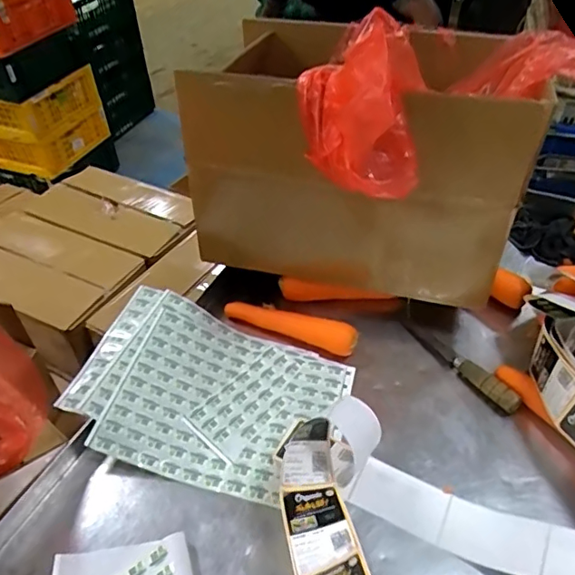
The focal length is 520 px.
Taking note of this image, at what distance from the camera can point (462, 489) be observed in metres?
0.600

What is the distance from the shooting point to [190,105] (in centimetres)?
63.3

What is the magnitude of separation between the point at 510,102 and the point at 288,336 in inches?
15.94

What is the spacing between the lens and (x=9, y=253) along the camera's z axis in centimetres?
111.5

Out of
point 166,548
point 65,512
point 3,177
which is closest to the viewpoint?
point 166,548

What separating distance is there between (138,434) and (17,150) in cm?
143.6

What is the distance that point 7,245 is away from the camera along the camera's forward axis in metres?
1.122

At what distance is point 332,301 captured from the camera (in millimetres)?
801

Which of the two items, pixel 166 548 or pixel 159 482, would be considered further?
pixel 159 482

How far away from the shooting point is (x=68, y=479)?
601 mm

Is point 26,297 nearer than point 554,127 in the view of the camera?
Yes

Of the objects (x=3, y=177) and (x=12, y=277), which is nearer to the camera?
(x=12, y=277)

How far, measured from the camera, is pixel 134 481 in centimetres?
61.3

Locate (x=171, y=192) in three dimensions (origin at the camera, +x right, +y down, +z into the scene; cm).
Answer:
(-29.7, -24.4, 133.6)

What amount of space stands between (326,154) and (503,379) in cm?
36.6

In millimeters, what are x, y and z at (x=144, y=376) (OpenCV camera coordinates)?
(-183, 114, 665)

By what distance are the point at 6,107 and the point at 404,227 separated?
136.3 cm

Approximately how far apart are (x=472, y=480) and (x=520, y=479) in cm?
5.5

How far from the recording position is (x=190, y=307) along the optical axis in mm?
739

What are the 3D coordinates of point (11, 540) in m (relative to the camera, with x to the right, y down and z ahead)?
(-0.296, 0.270, 0.556)

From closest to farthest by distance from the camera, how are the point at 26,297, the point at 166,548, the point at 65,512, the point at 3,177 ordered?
the point at 166,548 < the point at 65,512 < the point at 26,297 < the point at 3,177

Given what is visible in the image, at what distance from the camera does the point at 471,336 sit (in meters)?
0.752

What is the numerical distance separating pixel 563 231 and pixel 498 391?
0.363 m
